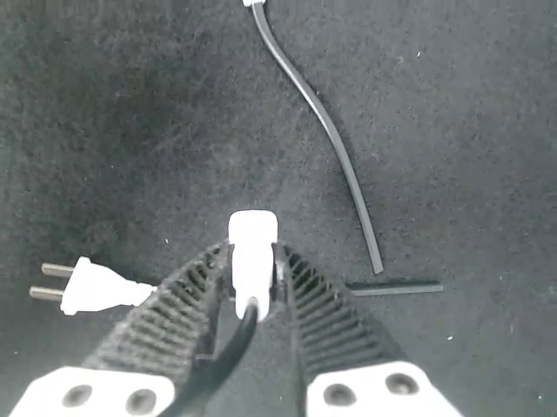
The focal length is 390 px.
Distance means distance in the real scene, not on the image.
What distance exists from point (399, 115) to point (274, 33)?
6.3 centimetres

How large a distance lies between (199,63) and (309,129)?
0.177ft

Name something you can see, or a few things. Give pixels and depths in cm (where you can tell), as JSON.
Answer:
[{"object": "thin black cable", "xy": [330, 130]}, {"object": "two-prong plug", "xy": [88, 294], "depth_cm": 17.7}]

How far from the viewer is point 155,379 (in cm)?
7.5

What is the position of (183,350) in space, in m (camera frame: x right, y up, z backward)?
(-0.019, -0.031, -0.084)

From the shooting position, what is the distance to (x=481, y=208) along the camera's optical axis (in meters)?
0.18

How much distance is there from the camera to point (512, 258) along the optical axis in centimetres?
18.1

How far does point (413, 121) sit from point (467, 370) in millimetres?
123

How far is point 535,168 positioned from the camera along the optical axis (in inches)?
6.80

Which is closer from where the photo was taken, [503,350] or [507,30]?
[507,30]

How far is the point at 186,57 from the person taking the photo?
0.17 metres

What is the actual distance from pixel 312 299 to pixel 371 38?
11.7 centimetres

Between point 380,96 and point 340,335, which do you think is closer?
point 340,335

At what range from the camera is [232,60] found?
16.6 centimetres

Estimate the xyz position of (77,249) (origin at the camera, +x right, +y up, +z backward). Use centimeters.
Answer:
(-9.1, -2.2, -18.4)

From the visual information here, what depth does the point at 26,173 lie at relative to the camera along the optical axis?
0.18 meters

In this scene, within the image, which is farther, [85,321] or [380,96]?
[85,321]

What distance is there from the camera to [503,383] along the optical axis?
0.634 ft
